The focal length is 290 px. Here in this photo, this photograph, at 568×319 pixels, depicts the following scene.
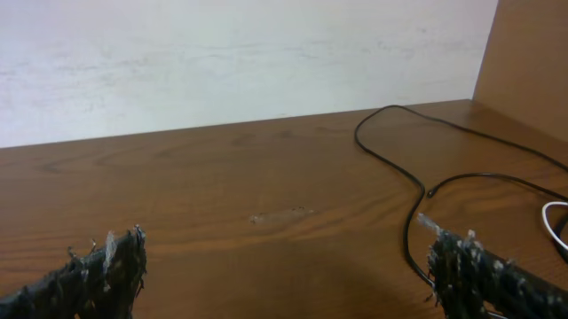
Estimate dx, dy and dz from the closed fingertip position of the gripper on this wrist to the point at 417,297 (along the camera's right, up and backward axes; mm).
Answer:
(124, -92, -165)

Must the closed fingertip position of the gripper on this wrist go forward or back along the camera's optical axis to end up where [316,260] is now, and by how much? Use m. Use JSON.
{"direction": "forward", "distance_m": 0.206}

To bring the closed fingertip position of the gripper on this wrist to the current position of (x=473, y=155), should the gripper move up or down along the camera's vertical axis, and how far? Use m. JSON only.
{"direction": "up", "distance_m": 0.039}

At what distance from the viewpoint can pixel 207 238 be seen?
1.102ft

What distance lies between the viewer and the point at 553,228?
0.322 m

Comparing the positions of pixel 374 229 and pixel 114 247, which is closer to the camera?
pixel 114 247

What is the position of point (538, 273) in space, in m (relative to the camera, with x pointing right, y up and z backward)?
(0.248, -0.111, -0.275)

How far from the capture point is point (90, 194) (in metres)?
0.422

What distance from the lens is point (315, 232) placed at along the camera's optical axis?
0.336 meters

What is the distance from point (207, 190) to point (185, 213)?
52mm

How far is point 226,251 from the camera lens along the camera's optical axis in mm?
319

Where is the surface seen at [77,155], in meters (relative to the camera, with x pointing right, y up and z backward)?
(-0.376, 0.005, -0.527)

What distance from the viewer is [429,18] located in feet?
1.881

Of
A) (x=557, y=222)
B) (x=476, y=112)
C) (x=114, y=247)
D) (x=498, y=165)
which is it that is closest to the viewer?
(x=114, y=247)

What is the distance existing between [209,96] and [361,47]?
12.80 inches

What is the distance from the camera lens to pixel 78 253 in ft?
1.062

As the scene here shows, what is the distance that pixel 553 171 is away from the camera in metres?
0.413

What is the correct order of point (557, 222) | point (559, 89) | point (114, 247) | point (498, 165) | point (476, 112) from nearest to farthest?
1. point (114, 247)
2. point (557, 222)
3. point (498, 165)
4. point (559, 89)
5. point (476, 112)

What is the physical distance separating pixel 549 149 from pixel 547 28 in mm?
213

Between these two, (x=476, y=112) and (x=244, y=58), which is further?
(x=476, y=112)

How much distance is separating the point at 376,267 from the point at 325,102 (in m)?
0.412

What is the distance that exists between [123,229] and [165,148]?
0.687 ft

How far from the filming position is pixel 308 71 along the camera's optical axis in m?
0.591

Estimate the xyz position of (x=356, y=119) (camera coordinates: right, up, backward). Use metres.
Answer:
(0.158, 0.082, -0.605)

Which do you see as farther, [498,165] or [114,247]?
[498,165]

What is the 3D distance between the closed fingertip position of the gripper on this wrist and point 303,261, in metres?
0.221

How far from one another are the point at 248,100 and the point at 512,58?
20.93 inches
